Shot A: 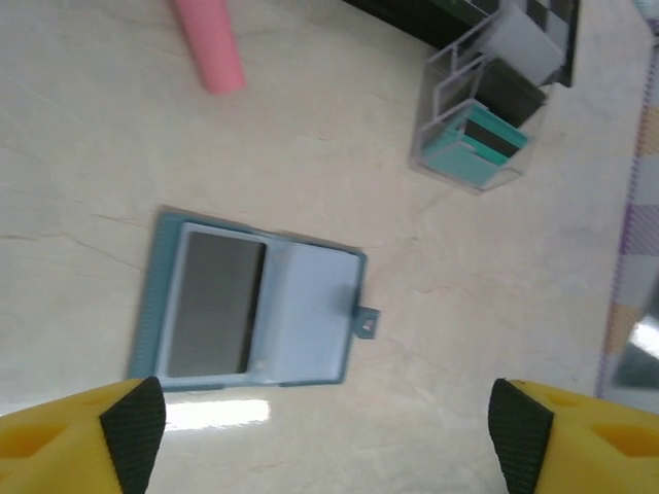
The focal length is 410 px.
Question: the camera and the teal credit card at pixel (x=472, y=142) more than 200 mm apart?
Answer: Yes

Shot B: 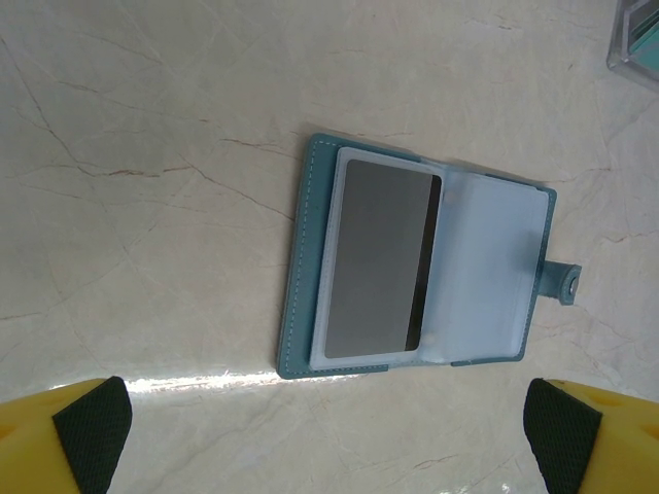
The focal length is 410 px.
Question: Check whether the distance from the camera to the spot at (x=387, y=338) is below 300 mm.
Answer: Yes

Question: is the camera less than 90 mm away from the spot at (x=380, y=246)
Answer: No

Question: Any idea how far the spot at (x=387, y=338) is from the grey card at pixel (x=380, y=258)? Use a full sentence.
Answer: The real-world distance between the spot at (x=387, y=338) and the grey card at pixel (x=380, y=258) is approximately 38 mm.

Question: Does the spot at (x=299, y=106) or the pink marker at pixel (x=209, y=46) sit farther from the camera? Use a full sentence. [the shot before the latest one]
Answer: For the spot at (x=299, y=106) versus the pink marker at pixel (x=209, y=46), the deeper object is the spot at (x=299, y=106).

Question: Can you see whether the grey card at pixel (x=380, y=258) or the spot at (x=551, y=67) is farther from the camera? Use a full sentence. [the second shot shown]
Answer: Given the grey card at pixel (x=380, y=258) and the spot at (x=551, y=67), the farther one from the lens is the spot at (x=551, y=67).

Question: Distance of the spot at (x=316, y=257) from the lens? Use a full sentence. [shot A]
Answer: The camera sees the spot at (x=316, y=257) at a depth of 286 mm.

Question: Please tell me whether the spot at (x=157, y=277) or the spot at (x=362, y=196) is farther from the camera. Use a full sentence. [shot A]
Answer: Given the spot at (x=157, y=277) and the spot at (x=362, y=196), the farther one from the lens is the spot at (x=362, y=196).

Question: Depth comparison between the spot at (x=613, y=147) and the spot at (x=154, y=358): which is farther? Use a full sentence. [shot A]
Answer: Checking the spot at (x=613, y=147) against the spot at (x=154, y=358), the farther from the camera turns out to be the spot at (x=613, y=147).

